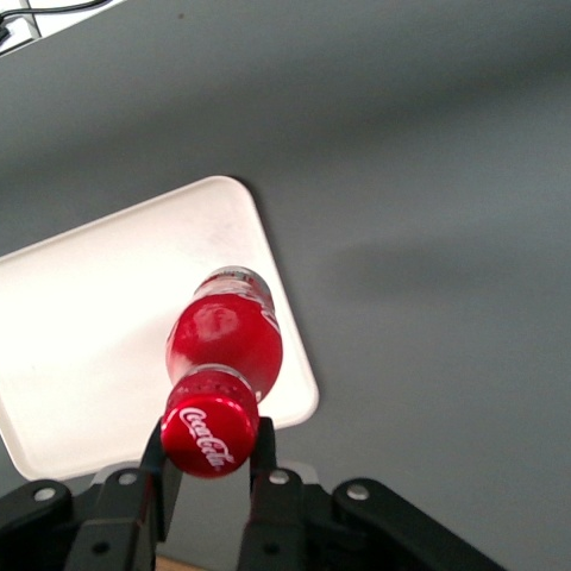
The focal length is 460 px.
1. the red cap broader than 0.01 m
Yes
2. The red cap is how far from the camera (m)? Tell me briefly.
Roughly 0.121 m.
